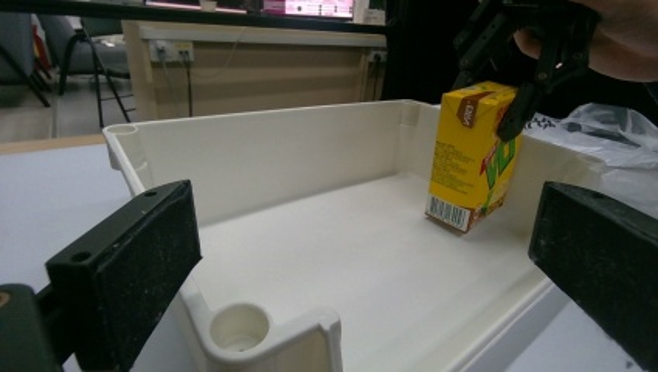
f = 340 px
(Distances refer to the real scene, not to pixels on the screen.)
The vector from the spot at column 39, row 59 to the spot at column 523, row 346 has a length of 149.4 inches.
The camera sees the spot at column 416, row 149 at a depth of 14.6 inches.
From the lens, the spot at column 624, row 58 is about 10.4 inches away.
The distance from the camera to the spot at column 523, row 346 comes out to 7.6 inches.
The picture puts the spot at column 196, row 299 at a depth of 3.4 inches.
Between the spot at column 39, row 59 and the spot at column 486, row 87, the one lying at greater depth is the spot at column 39, row 59.
